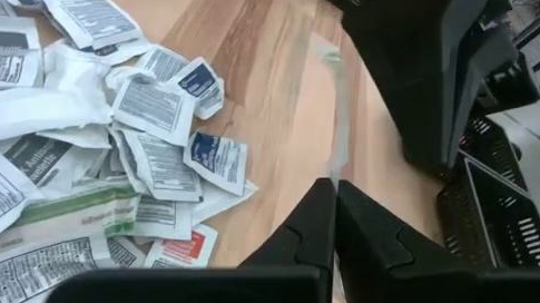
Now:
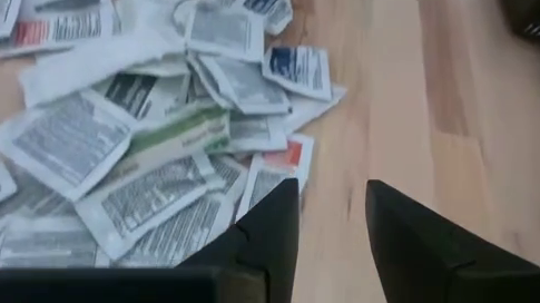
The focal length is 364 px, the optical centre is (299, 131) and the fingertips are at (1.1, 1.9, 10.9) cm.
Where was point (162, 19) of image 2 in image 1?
[92, 81]
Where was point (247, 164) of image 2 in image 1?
[146, 251]
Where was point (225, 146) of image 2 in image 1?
[127, 230]
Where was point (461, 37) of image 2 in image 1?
[364, 154]
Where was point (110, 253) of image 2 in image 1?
out of view
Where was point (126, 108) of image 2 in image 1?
[27, 172]
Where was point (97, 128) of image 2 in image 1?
out of view
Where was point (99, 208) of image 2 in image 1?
out of view
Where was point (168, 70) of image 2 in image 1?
[87, 140]
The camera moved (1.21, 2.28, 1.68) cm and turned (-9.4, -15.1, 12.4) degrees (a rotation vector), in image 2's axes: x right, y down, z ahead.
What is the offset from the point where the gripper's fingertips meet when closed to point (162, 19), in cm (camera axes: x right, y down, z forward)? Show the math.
Match in image 1: (92, 81)
Lens distortion: small
With the camera's turn undone = (92, 81) rotated by (9.4, 15.1, -12.4) degrees = (189, 60)
Shift in y = 60 - 19 = 41 px
Pixels from centre = 60 - 131 = -71 px
Depth = (focal length * move down - pixels from centre * move ahead) / shift = (364 * 2.28 - (-71) * 1.68) / 41 = (829.92 - (-119.28)) / 41 = 949.2 / 41 = 23.2 cm
Right of the camera = (x - centre x) * depth / focal length = (162 - 299) * 23.2 / 364 = -8.7 cm
Down from the camera = (y - centre y) * depth / focal length = (19 - 131) * 23.2 / 364 = -7.1 cm
From the fingertips = (right, down, depth) - fingertips = (-8.7, -7.1, 23.2) - (1.1, 1.9, 10.9) = (-9.8, -9.0, 12.3) cm
Between the fingers? no
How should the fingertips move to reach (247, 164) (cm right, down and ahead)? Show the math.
Match in image 1: (146, 251)
Lens distortion: small
With the camera's turn undone = (146, 251) rotated by (9.4, 15.1, -12.4) degrees = (273, 199)
Shift in y = 199 - 164 = 35 px
Pixels from centre = 199 - 131 = 68 px
Depth = (focal length * move down - pixels from centre * move ahead) / shift = (364 * 2.28 - 68 * 1.68) / 35 = (829.92 - 114.24) / 35 = 715.68 / 35 = 20.4 cm
Right of the camera = (x - centre x) * depth / focal length = (247 - 299) * 20.4 / 364 = -2.9 cm
Down from the camera = (y - centre y) * depth / focal length = (164 - 131) * 20.4 / 364 = 1.8 cm
From the fingertips = (right, down, depth) - fingertips = (-2.9, 1.8, 20.4) - (1.1, 1.9, 10.9) = (-4.0, -0.1, 9.5) cm
Between the fingers? no
